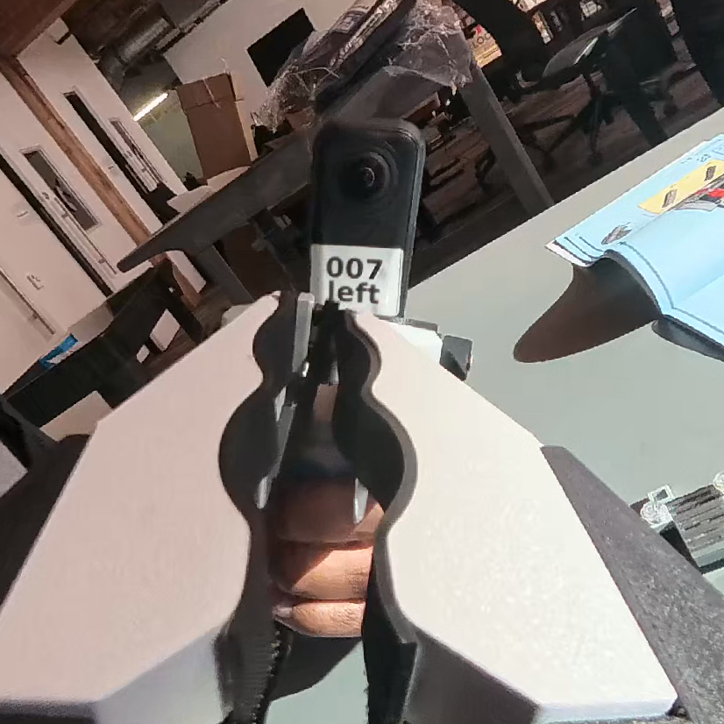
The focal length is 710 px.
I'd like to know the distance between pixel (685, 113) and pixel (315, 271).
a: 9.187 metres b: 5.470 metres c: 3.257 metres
c: 3.257 metres
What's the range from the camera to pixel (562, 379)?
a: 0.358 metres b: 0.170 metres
a: 0.358 metres
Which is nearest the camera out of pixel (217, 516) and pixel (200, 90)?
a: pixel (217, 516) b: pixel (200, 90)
a: pixel (217, 516)
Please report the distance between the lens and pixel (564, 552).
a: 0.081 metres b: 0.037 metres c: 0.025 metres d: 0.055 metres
a: 0.081 metres
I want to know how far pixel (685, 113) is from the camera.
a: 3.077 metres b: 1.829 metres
a: 3.077 metres
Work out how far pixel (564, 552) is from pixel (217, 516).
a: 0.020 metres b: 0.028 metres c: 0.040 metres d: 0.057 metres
c: 0.040 metres
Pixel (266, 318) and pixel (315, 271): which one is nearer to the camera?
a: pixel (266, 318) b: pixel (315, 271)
a: pixel (266, 318)
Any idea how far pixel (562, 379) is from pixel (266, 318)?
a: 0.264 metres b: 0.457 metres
a: 0.264 metres
